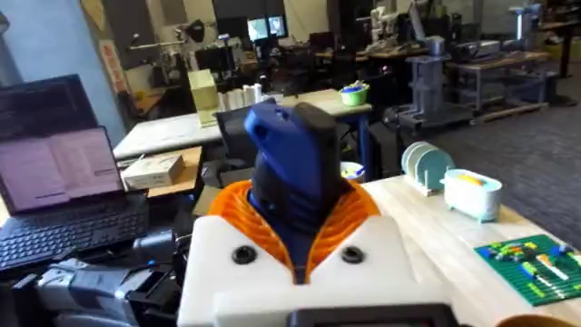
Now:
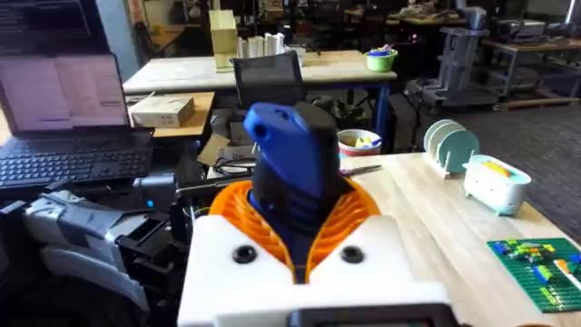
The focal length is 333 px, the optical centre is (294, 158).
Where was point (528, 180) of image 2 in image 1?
[499, 186]
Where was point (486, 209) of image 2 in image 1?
[468, 218]
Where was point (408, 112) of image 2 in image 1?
[390, 138]
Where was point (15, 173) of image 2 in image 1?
[17, 252]
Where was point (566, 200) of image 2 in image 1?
[554, 200]
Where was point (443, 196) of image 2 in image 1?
[428, 213]
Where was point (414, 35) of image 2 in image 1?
[384, 67]
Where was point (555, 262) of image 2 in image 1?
[537, 257]
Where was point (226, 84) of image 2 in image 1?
[212, 137]
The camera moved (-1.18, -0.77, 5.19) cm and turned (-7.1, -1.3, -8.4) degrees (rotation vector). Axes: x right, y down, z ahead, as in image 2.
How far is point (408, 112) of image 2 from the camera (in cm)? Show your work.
In image 1: (390, 138)
Lens distortion: small
Corrected for the turn = (390, 138) rotated by (7.1, 1.3, 8.4) degrees = (404, 111)
Parallax in x = 404 − 408 = -4 px, too small to triangulate
Depth ≈ 316.5 cm
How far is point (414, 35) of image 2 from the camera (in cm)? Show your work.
In image 1: (384, 67)
Lens distortion: small
Corrected for the turn = (384, 67) rotated by (7.1, 1.3, 8.4) degrees = (412, 36)
Parallax in x = 412 − 414 = -2 px, too small to triangulate
Depth ≈ 385.3 cm
